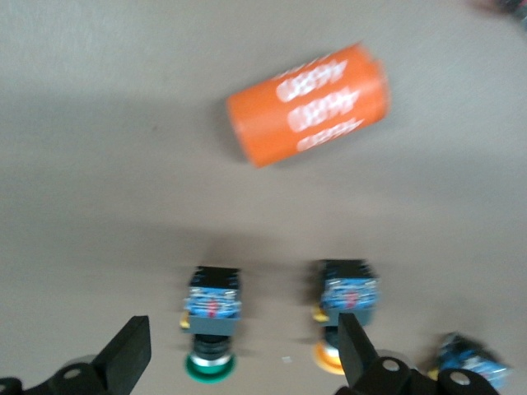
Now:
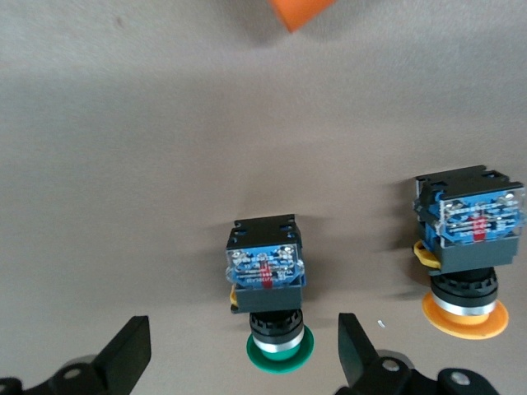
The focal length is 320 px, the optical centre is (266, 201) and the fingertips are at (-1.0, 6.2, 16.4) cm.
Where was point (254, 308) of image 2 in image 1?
[199, 330]
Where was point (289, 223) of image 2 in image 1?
[235, 274]
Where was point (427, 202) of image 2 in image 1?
[326, 277]
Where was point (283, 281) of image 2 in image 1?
[224, 314]
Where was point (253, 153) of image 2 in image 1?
[219, 224]
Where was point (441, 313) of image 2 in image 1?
[324, 357]
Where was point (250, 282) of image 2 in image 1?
[201, 311]
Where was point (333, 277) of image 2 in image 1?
[257, 318]
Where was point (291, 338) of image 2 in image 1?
[220, 357]
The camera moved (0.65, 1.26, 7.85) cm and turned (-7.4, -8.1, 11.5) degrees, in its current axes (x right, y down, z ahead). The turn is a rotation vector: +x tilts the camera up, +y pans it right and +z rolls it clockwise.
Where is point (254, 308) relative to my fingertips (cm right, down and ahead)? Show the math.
Same point in image 1: (199, 330)
Lens distortion: small
Without the rotation = (199, 330) rotated by (7.4, 8.1, -11.5) degrees = (268, 289)
Shift in y = 289 - 308 = -19 px
Pixels from centre = 289 - 201 = 88 px
Depth = (focal length * move down - pixels from centre * move ahead) / shift = (320 * 1.26 - 88 * 7.85) / (-19) = (403.2 - 690.8) / (-19) = -287.6 / (-19) = 15.1 cm
Right of the camera = (x - centre x) * depth / focal length = (254 - 266) * 15.1 / 320 = -0.6 cm
Down from the camera = (y - centre y) * depth / focal length = (308 - 201) * 15.1 / 320 = 5.0 cm
From the fingertips = (right, down, depth) - fingertips = (-0.6, 5.0, 15.1) - (-1.0, 6.2, 16.4) = (0.4, -1.2, -1.3) cm
Between the fingers? maybe
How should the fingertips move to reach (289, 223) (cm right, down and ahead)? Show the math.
Same point in image 1: (235, 274)
Lens distortion: small
Without the rotation = (235, 274) rotated by (7.4, 8.1, -11.5) degrees = (291, 232)
Shift in y = 232 - 223 = 9 px, too small to triangulate
Depth by eye: about 15.9 cm
Right of the camera = (x - centre x) * depth / focal length = (289 - 266) * 15.9 / 320 = 1.1 cm
Down from the camera = (y - centre y) * depth / focal length = (223 - 201) * 15.9 / 320 = 1.1 cm
From the fingertips = (right, down, depth) - fingertips = (1.1, 1.1, 15.9) - (-1.0, 6.2, 16.4) = (2.1, -5.1, -0.5) cm
Between the fingers? no
